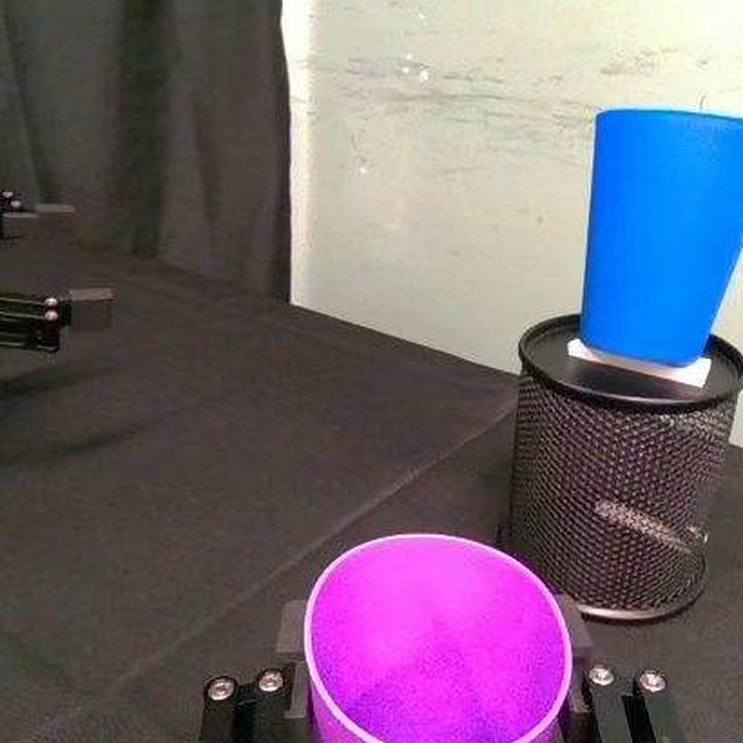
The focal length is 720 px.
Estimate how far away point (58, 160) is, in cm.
76.5
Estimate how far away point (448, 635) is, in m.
0.171
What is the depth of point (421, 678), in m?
0.175
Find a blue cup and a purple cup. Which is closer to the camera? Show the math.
Blue cup: pixel (680, 176), depth: about 22.7 cm
Purple cup: pixel (435, 638), depth: about 17.2 cm
Comparison: 17.2 < 22.7
Closer to the camera: purple cup
